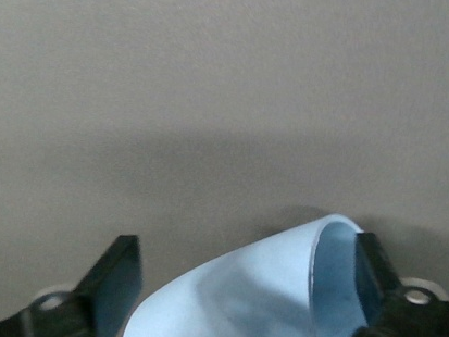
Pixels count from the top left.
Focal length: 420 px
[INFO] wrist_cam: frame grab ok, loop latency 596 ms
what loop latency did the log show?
The log shows a loop latency of 596 ms.
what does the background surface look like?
Plain, smooth and grey
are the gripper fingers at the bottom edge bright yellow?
No, they're black
What distance lies between the light-blue cup near 239,310 and the tips of the gripper?
0.021m
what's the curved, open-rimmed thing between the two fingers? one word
Cup
